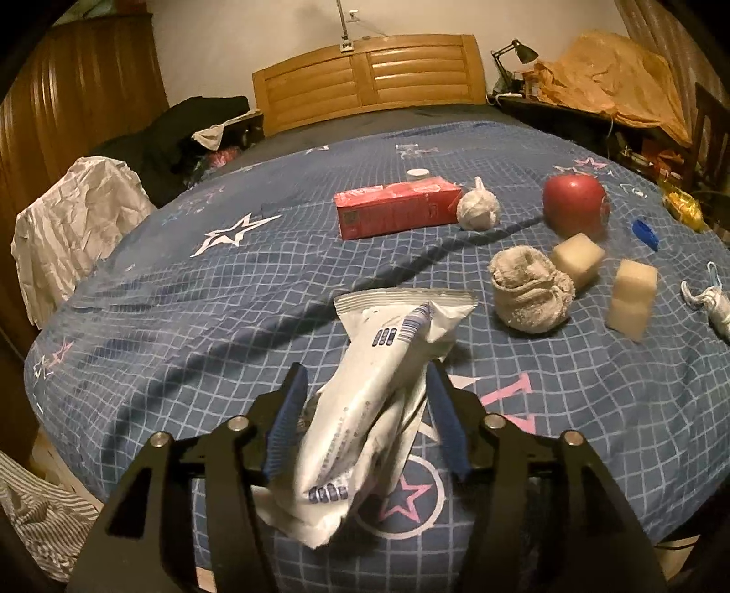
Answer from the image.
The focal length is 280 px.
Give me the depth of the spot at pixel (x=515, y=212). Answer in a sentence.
The spot at pixel (x=515, y=212) appears at a camera distance of 0.27 m.

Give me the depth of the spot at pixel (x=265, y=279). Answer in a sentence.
The spot at pixel (x=265, y=279) appears at a camera distance of 0.25 m.

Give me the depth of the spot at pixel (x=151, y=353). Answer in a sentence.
The spot at pixel (x=151, y=353) appears at a camera distance of 0.19 m.

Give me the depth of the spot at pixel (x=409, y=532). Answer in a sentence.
The spot at pixel (x=409, y=532) appears at a camera distance of 0.09 m.

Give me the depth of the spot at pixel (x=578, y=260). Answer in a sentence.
The spot at pixel (x=578, y=260) appears at a camera distance of 0.16 m.

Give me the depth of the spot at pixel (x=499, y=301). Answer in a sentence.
The spot at pixel (x=499, y=301) appears at a camera distance of 0.15 m.

